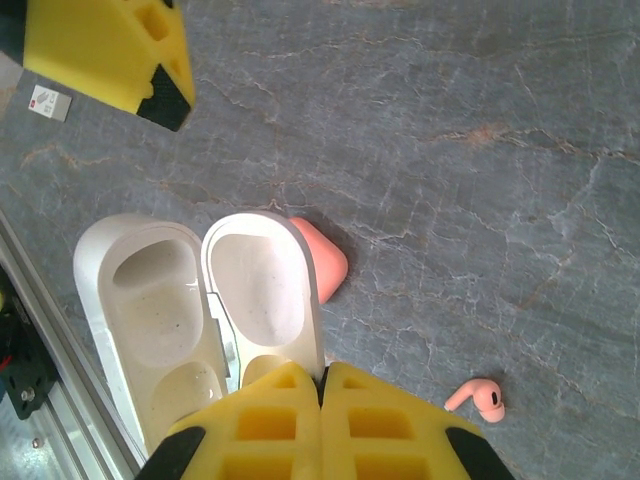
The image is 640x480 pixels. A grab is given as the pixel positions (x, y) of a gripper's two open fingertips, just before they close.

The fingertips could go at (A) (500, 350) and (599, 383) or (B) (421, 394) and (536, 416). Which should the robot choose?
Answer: B

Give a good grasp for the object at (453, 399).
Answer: [[437, 378], [522, 412]]

